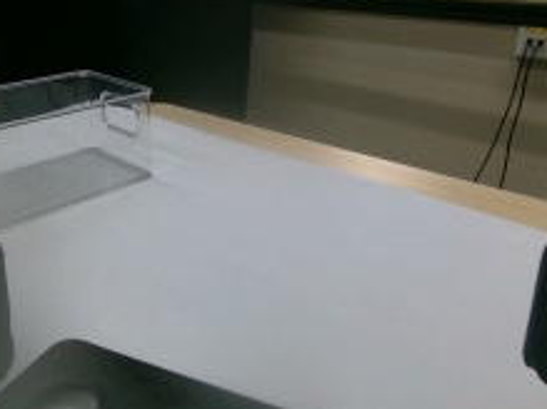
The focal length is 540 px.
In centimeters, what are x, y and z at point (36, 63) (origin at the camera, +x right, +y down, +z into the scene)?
(-43.1, -25.7, 95.5)

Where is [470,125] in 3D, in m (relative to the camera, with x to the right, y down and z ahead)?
(0.520, -0.208, 1.515)

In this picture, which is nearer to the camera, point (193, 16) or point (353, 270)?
point (353, 270)

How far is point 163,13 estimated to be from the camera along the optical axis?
119.7 cm

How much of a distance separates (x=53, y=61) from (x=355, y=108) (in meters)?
0.951

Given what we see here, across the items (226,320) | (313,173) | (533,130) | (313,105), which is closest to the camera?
(226,320)

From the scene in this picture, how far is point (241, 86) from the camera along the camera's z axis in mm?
1483

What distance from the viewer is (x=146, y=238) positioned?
35.6 cm

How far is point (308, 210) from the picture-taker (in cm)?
40.3

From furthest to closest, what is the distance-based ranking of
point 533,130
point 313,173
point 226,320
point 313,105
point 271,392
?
point 313,105
point 533,130
point 313,173
point 226,320
point 271,392

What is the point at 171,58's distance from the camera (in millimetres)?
1262

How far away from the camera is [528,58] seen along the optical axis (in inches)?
54.21

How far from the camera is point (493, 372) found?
0.258 m

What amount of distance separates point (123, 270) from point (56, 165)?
10.6 cm

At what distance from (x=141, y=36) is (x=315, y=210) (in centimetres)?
90.0

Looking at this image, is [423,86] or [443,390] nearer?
[443,390]

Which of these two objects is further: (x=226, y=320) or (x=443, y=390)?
(x=226, y=320)

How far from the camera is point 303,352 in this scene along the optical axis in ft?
0.863

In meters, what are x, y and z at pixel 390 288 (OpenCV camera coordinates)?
(0.066, 0.048, 0.317)

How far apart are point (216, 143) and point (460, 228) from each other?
0.243 m

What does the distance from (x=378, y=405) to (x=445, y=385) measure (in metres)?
0.035

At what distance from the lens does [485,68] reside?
144.4 cm

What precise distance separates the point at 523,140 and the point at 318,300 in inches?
52.23
